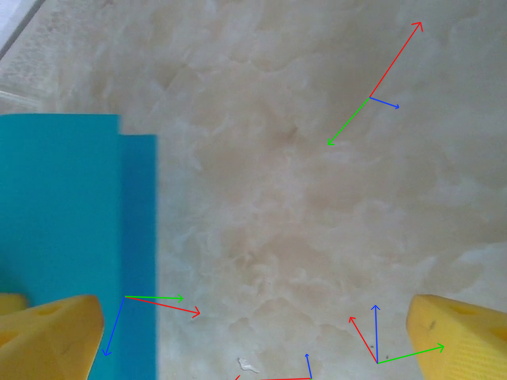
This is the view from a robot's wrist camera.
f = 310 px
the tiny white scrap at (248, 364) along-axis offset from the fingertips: 6.6cm
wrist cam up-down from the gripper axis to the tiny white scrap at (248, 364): 11.8cm down
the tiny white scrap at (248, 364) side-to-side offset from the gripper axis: 0.4cm to the left
